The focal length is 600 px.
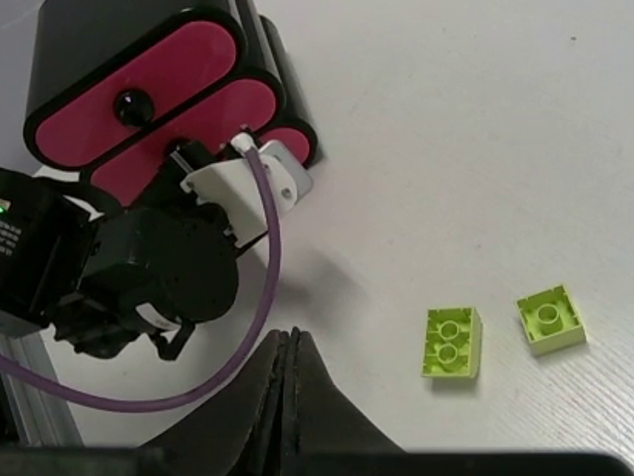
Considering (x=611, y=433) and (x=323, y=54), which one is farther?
(x=323, y=54)

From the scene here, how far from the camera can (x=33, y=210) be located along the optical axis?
316 mm

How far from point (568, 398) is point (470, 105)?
264 millimetres

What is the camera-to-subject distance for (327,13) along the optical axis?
689 millimetres

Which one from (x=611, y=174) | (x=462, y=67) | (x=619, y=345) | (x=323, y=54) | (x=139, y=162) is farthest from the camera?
(x=323, y=54)

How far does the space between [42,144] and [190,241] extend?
0.22 meters

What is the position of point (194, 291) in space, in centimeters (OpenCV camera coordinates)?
(-6.5, 2.9, 31.7)

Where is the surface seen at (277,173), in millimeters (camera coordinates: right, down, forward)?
(-25, -40, 382)

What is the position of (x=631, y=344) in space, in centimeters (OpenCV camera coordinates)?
(18.6, 6.3, 35.0)

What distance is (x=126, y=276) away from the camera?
0.996 ft

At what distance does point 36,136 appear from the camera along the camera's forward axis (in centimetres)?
46.5

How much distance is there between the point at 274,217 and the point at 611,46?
305mm

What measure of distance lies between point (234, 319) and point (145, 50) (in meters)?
0.22

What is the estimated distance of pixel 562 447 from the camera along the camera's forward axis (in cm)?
33.6

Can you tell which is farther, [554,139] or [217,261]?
[554,139]

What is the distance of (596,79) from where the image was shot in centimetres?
46.7

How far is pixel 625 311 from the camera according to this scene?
1.187 ft

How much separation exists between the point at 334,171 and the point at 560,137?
0.19 m

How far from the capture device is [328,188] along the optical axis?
0.54 metres

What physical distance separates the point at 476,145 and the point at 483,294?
0.14m

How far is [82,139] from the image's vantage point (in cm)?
47.6

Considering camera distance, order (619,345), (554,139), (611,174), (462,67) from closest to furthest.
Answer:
1. (619,345)
2. (611,174)
3. (554,139)
4. (462,67)

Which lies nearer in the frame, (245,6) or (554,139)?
(554,139)
